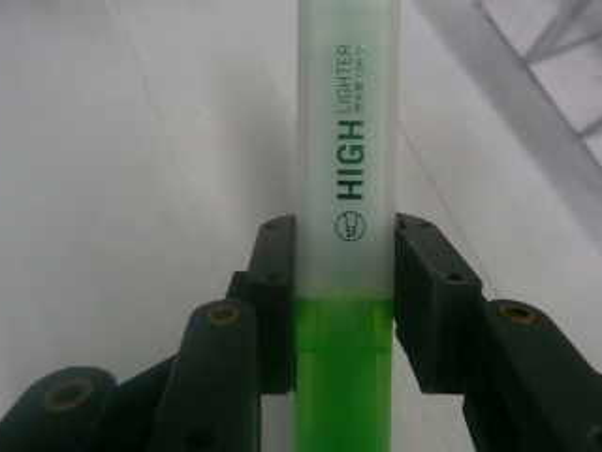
Q: Is the distance from the camera to pixel (557, 260) smaller than the distance from the camera to pixel (601, 32)?
A: Yep
Q: what depth is pixel (537, 51) at
Use centimetres. Round it. Leave out the unit.
A: 18
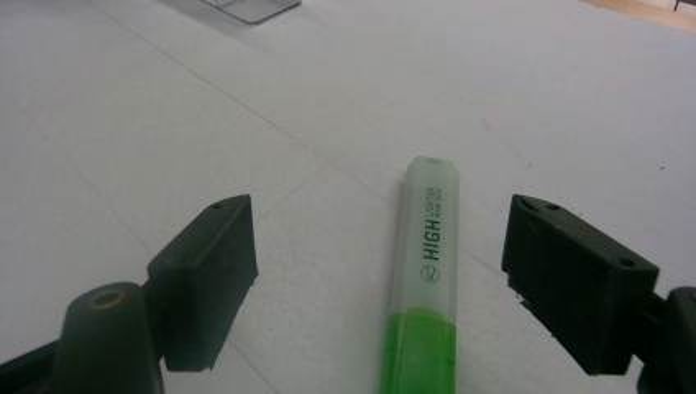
Q: Is the distance from the camera to pixel (163, 160) smaller than the distance from the camera to the marker at (422, 288)?
A: Nope
Q: what depth is pixel (337, 166) at
Use centimetres. Round it. Leave out the unit.
A: 19
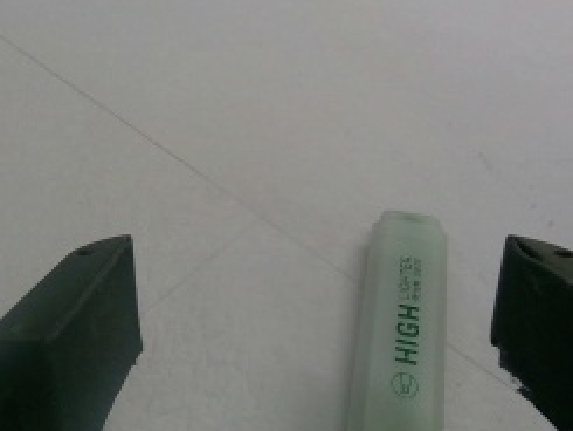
Q: Is the distance from the camera to the highlighter at (398, 368) smaller than the distance from the camera to pixel (475, 228)?
A: Yep
Q: what depth is pixel (190, 293) at
Use centimetres. Round it. Leave out the unit.
A: 17
